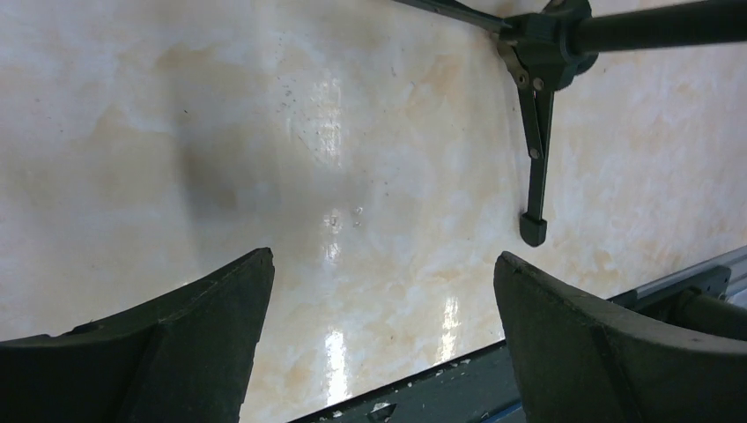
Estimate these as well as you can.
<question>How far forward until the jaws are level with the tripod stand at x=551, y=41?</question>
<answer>7.6 centimeters along the approach axis.</answer>
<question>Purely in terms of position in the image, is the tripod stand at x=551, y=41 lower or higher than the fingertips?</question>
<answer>The tripod stand at x=551, y=41 is higher in the image.</answer>
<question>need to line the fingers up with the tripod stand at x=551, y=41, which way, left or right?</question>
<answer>I'd say right.</answer>
